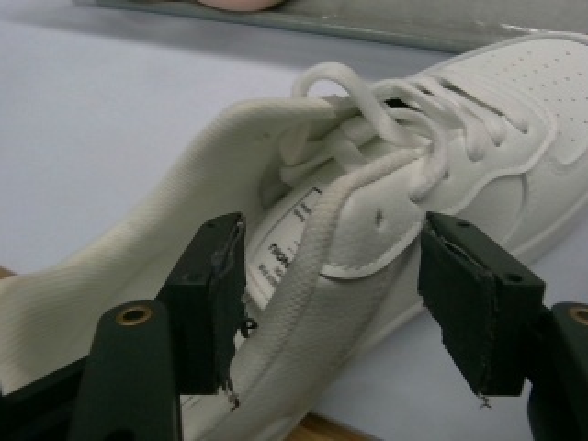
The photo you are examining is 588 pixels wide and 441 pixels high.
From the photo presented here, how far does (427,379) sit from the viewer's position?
165mm

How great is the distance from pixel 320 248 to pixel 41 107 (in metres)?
0.31

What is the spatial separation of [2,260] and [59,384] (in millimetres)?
218

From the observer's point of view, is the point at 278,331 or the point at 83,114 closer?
the point at 278,331

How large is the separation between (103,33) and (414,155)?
34.5cm

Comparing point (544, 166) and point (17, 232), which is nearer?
point (544, 166)

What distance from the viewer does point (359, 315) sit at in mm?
111

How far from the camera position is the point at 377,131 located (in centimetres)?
15.2

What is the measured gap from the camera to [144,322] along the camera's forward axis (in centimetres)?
6.6

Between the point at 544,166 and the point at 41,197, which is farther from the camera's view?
the point at 41,197

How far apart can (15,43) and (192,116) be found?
9.33 inches

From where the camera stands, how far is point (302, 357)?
106mm

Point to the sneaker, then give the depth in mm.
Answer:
(388,184), 116 mm

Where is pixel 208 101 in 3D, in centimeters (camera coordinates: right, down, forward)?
(-6.0, -8.4, 28.3)

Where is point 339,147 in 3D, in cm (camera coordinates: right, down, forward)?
(1.8, -2.9, 16.1)

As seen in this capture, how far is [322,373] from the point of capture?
0.12m

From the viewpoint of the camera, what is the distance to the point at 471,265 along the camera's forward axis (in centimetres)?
7.9

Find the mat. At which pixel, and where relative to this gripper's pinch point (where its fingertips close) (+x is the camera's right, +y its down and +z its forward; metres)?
(76, 118), offset (-0.173, -0.083, 0.187)

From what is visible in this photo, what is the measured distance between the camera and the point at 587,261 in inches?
7.07
